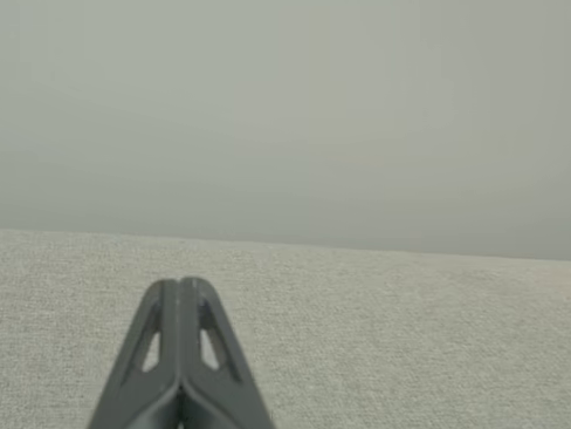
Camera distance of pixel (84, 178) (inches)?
It's about 25.9 inches away.
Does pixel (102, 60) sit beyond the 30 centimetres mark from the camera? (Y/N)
Y
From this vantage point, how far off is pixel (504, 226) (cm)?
Close to 81.3 centimetres.
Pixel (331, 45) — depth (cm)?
65.1 centimetres or so.
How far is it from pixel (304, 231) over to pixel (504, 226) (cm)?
~26.0 centimetres
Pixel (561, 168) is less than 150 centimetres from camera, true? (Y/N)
Y
